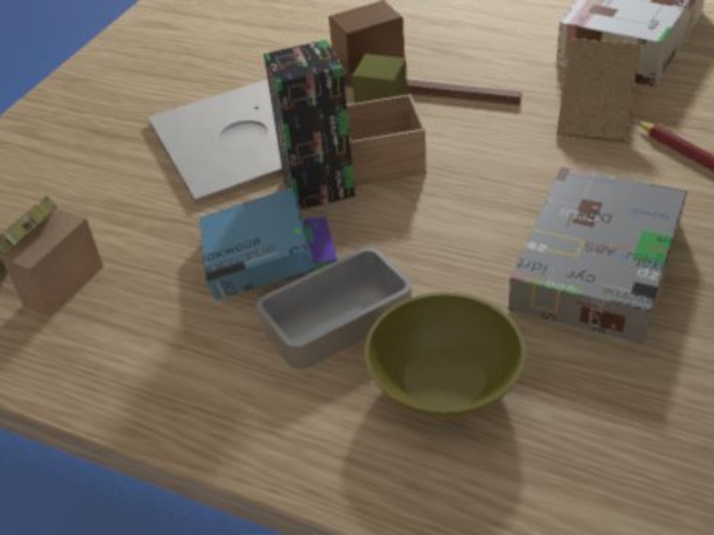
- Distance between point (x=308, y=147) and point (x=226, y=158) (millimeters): 125
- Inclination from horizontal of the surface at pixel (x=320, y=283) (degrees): 88
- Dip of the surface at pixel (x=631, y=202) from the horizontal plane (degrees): 0
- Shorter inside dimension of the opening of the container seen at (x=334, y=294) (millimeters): 54
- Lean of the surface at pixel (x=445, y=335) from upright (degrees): 51
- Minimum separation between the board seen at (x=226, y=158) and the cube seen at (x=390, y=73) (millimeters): 58
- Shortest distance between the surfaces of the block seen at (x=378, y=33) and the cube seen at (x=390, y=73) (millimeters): 35
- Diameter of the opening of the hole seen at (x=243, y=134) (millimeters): 48
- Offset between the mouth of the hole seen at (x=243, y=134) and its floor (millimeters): 4
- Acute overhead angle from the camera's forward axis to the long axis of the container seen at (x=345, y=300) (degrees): 61
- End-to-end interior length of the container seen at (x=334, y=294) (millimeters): 102
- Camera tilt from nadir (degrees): 47
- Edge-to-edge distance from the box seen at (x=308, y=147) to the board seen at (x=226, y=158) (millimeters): 6
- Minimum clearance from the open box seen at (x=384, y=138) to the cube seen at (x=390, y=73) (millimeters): 38
